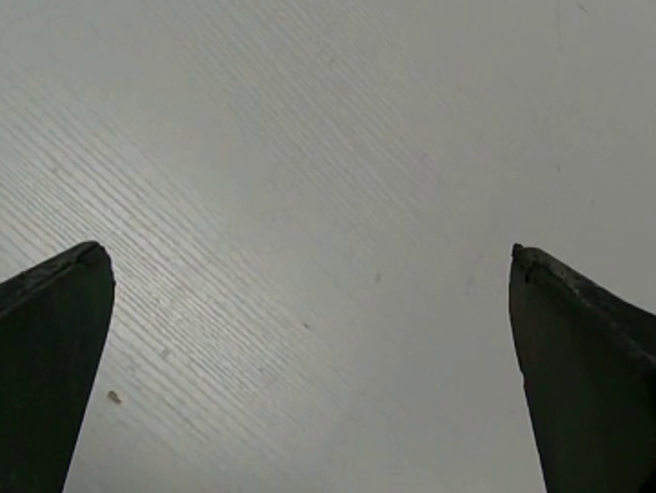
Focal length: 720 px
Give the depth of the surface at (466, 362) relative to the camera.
16.7 in
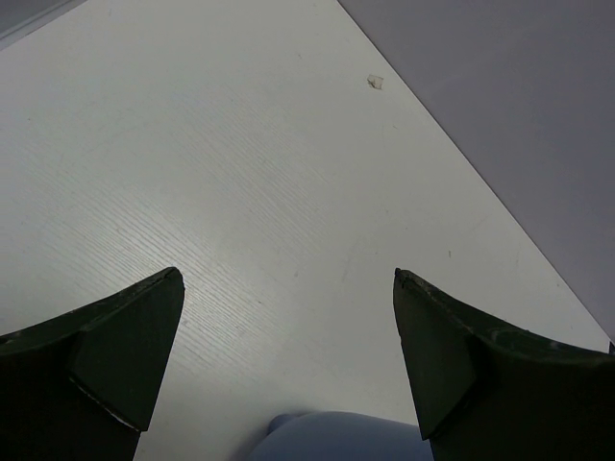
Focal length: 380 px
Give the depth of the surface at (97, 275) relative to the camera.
12.0 in
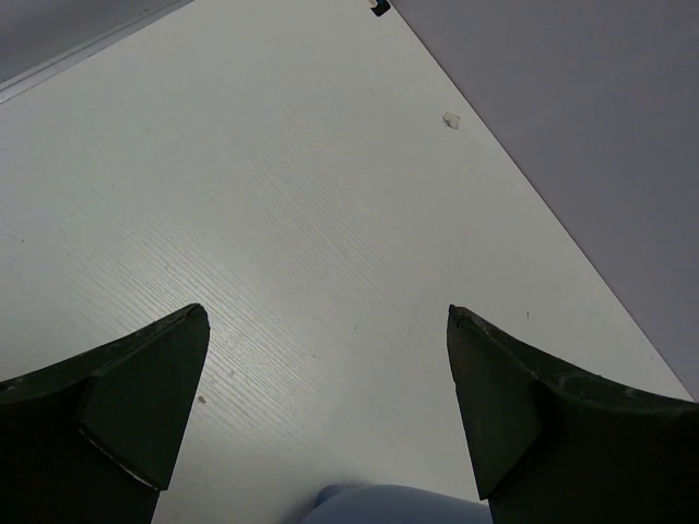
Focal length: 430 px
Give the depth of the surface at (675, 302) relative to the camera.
23.8 in
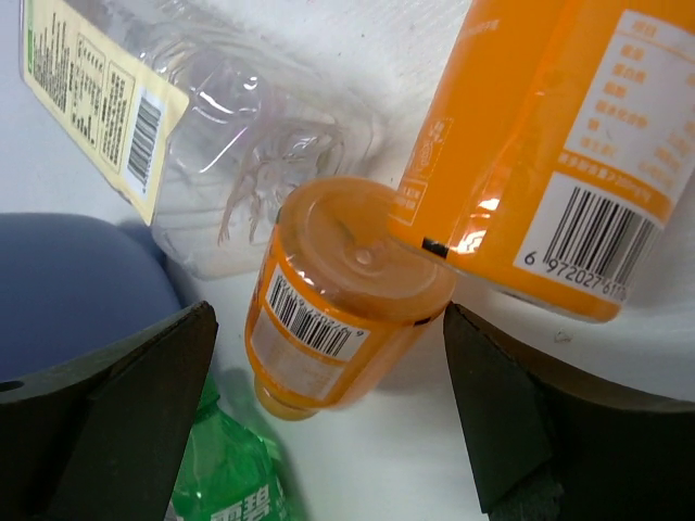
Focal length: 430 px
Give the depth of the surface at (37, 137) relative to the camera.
16.5 in
